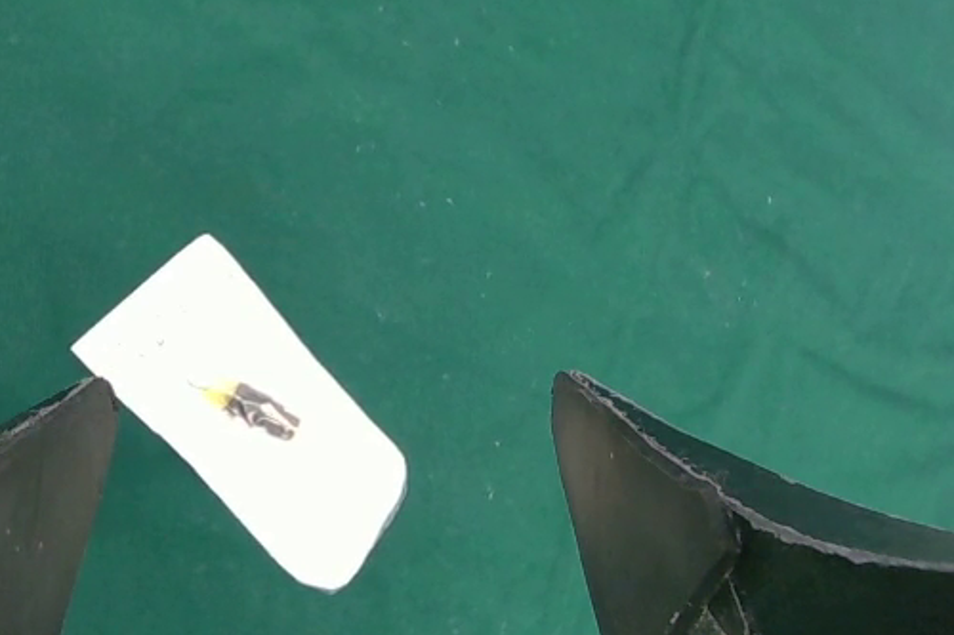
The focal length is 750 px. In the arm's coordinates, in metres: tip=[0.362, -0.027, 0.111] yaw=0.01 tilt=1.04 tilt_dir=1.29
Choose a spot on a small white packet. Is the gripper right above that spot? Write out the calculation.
Small white packet: pixel (199, 355)
Spot straight below the gripper: (208, 379)
Gap right in the image ≈ -0.004 m
Gap up in the image ≈ 0.008 m
Image right, in the arm's axes = (cos(yaw), sin(yaw)) = (cos(0.01), sin(0.01)) = (1.000, 0.010)
Image up, in the arm's axes = (-sin(yaw), cos(yaw)) = (-0.010, 1.000)
Move = gap right * image right + gap up * image up = -0.004 * (1.000, 0.010) + 0.008 * (-0.010, 1.000) = (-0.004, 0.008) m
Target = tip + move = (0.362, -0.027) + (-0.004, 0.008) = (0.358, -0.019) m
Distance to move = sqrt((-0.004)^2 + 0.008^2) = 0.009 m
Lined up (within 0.02 m)? 0.009 < 0.02, so yes
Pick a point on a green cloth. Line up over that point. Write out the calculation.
Green cloth: pixel (535, 88)
Spot straight below the gripper: (208, 379)
Gap right in the image ≈ 0.132 m
Gap up in the image ≈ 0.120 m
Image right, in the arm's axes = (cos(yaw), sin(yaw)) = (cos(0.01), sin(0.01)) = (1.000, 0.010)
Image up, in the arm's axes = (-sin(yaw), cos(yaw)) = (-0.010, 1.000)
Move = gap right * image right + gap up * image up = 0.132 * (1.000, 0.010) + 0.120 * (-0.010, 1.000) = (0.131, 0.121) m
Target = tip + move = (0.362, -0.027) + (0.131, 0.121) = (0.493, 0.094) m
Distance to move = sqrt(0.131^2 + 0.121^2) = 0.178 m
Lined up before moving (within 0.02 m)? 0.178 >= 0.02, so no
